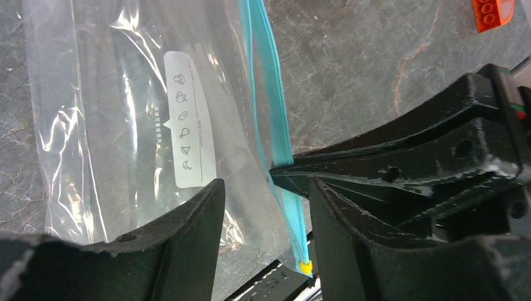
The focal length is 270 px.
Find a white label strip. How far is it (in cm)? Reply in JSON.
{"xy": [188, 125], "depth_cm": 27.6}
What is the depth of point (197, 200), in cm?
11.3
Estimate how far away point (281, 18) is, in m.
0.309
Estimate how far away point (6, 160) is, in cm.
22.6
